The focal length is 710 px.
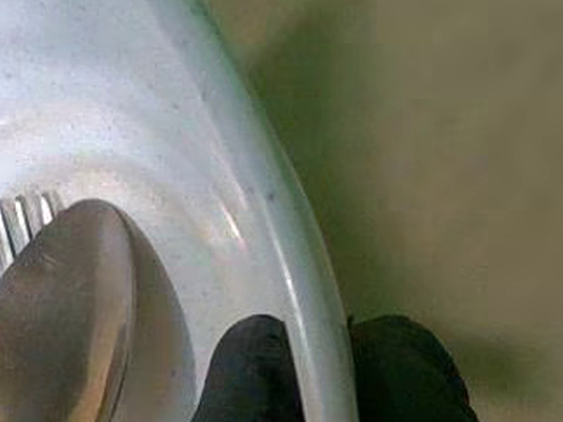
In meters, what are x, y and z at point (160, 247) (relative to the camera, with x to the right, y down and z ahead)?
(-0.021, 0.006, 0.120)

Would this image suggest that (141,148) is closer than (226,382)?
No

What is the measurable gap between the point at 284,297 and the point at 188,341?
0.055m

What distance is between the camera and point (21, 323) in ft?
0.416

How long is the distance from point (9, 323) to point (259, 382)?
2.99 inches

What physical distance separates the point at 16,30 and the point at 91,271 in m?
0.042

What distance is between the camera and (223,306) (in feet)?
0.363

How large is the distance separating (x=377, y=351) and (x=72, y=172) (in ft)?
0.246

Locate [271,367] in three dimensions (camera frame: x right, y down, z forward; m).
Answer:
(-0.001, 0.016, 0.071)

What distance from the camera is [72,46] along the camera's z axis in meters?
0.115

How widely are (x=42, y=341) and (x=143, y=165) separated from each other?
0.122 feet

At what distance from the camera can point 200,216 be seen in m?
0.113

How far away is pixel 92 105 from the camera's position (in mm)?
120

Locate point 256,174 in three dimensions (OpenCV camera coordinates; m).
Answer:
(-0.002, -0.003, 0.065)

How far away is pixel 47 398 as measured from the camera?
122mm

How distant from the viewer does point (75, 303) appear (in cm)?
12.4

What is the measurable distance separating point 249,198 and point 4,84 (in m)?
0.079

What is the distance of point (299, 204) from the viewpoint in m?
0.065

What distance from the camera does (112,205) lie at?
125 millimetres

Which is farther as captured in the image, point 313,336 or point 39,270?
point 39,270

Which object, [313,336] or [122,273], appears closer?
[313,336]
